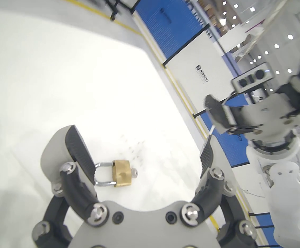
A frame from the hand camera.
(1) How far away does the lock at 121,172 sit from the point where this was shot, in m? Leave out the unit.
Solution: 0.211
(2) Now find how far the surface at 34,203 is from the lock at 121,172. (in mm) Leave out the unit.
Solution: 118
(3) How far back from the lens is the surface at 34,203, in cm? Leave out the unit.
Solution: 12.8
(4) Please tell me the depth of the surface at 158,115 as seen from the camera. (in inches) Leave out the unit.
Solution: 16.9
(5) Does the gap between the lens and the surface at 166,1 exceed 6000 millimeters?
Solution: no
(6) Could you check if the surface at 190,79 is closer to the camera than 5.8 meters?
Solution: yes
